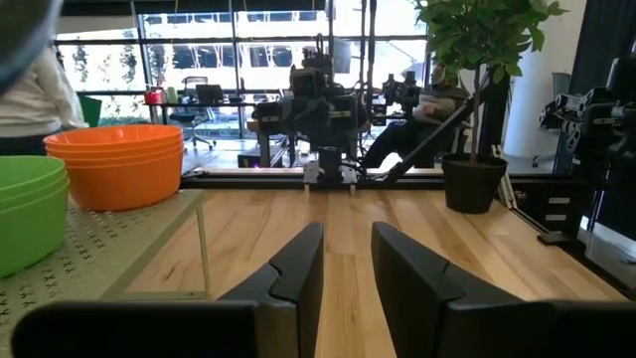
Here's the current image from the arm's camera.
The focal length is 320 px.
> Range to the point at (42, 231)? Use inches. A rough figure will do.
8 inches
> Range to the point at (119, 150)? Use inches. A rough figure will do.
11 inches
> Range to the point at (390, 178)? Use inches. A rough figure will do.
31 inches
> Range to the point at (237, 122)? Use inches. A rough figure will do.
168 inches
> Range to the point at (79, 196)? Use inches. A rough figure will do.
11 inches
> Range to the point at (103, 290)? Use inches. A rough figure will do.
7 inches
